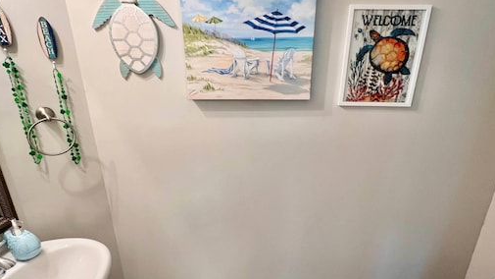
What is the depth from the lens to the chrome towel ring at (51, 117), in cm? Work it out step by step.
Edges: (49, 107), (49, 156)
Real size parallel to the image plane ≈ 20.0 cm
Size in pixels = 156 - 107 = 49 px
Focal length ≈ 260 px
Depth = focal length * real size / size in pixels = 260 * 20.0 / 49 = 106.1 cm
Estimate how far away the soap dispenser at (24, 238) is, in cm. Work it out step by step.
Edges: (6, 231), (37, 256)
Real size parallel to the image plane ≈ 14.9 cm
Size in pixels = sqrt((37 - 6)^2 + (256 - 231)^2) = 40 px
Depth = focal length * real size / size in pixels = 260 * 14.9 / 40 = 96.8 cm
